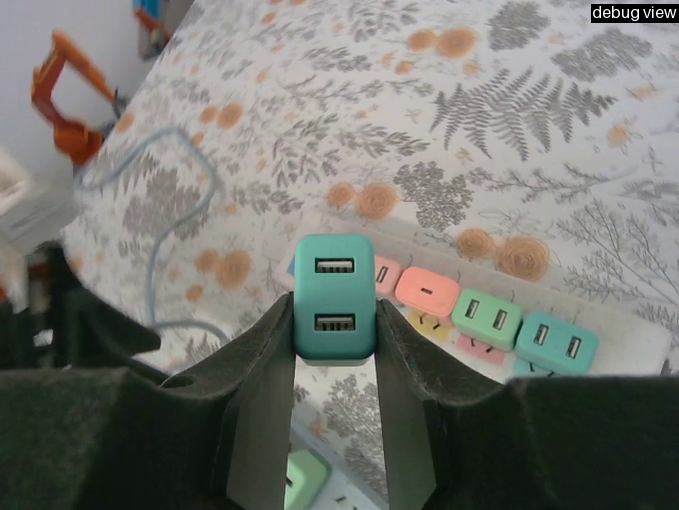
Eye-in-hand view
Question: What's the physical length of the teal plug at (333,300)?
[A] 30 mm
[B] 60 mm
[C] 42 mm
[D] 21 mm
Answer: C

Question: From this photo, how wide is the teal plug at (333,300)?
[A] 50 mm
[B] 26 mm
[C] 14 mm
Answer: B

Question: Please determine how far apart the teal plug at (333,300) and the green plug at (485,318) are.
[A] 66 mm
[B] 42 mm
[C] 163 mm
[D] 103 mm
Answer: C

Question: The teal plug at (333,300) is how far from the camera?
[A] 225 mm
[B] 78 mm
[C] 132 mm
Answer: C

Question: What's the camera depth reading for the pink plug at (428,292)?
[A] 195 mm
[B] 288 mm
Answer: B

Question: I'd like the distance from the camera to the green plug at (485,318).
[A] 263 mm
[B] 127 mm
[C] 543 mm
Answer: A

